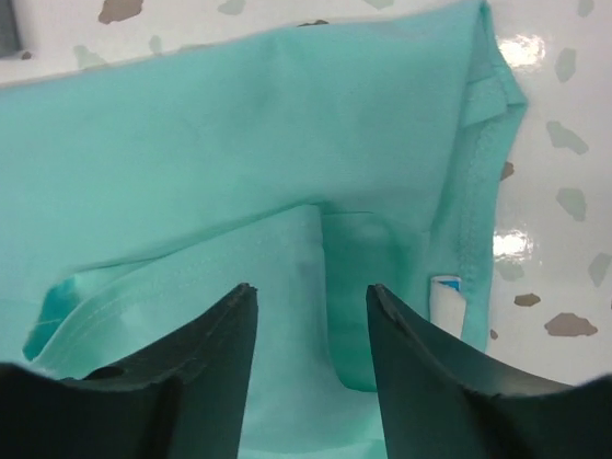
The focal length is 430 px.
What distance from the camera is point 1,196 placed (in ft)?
0.69

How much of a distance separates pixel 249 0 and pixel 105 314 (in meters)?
0.15

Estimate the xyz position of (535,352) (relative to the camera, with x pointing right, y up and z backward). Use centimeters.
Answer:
(10.4, -5.5, -18.9)

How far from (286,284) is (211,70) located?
9.3cm

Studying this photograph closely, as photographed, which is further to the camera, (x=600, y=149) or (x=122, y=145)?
(x=122, y=145)

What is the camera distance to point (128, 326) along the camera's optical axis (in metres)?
0.20

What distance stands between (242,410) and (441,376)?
0.243ft

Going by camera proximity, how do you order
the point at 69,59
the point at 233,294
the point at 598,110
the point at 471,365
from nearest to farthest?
the point at 471,365 → the point at 233,294 → the point at 598,110 → the point at 69,59

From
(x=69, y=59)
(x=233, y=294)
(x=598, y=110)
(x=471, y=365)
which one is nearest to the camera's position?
(x=471, y=365)

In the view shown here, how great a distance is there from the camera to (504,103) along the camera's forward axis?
16.0cm

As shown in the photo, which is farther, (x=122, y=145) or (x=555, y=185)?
(x=122, y=145)

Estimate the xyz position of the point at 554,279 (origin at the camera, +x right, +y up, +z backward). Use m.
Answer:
(0.105, -0.021, -0.179)

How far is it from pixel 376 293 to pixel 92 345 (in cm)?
14.2

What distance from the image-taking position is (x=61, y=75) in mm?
190

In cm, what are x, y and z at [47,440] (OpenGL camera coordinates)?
(-2.5, -2.0, -4.1)

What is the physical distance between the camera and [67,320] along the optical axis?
198 millimetres

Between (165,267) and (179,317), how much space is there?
23 mm

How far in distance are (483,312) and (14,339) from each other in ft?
0.80

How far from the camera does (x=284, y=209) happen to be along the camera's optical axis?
0.620 ft

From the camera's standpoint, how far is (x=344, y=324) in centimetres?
19.8

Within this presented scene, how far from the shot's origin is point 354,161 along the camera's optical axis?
0.585ft

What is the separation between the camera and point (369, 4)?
0.533ft

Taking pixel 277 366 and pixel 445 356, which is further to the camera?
pixel 277 366
